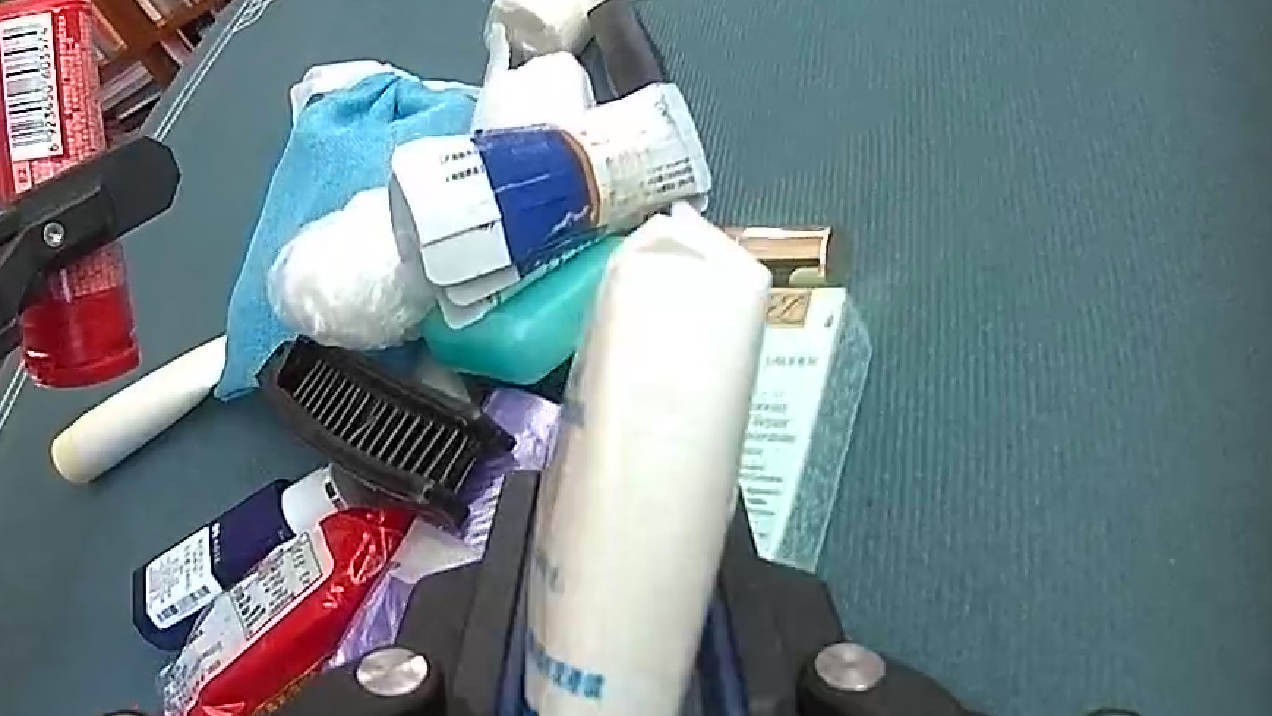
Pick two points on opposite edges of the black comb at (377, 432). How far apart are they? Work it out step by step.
True size ≈ 2.7 cm
Edges: (356, 483), (402, 375)
Size in the image = √((402 - 356)² + (483 - 375)²) = 117 px
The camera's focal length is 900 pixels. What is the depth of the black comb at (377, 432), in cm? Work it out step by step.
Distance from the camera = focal length · true size / size in the image = 900 · 2.7 / 117 = 20.8 cm
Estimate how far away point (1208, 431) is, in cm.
14.8
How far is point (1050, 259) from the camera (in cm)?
19.1
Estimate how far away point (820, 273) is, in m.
0.21
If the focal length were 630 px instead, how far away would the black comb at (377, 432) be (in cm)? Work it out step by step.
Distance from the camera = focal length · true size / size in the image = 630 · 2.7 / 117 = 14.5 cm
